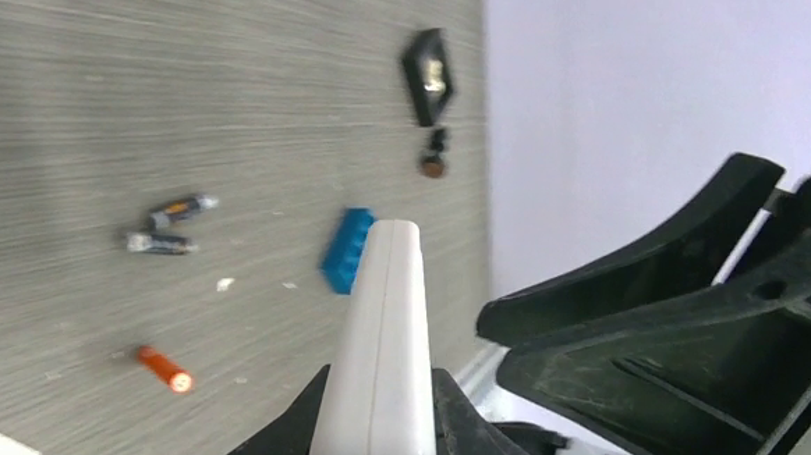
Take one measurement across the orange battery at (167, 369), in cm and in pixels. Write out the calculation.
True size ≈ 3.4 cm
Edge pixels: (141, 346), (190, 390)
Apparent size = √((190 − 141)² + (390 − 346)²) = 66 px
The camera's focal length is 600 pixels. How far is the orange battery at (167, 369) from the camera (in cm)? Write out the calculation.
Depth = focal length × true size ÷ apparent size = 600 × 3.4 ÷ 66 = 30.9 cm
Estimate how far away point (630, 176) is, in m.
0.74
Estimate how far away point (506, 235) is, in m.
0.83
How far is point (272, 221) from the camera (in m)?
0.40
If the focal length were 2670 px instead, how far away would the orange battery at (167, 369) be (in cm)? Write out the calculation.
Depth = focal length × true size ÷ apparent size = 2670 × 3.4 ÷ 66 = 137.5 cm
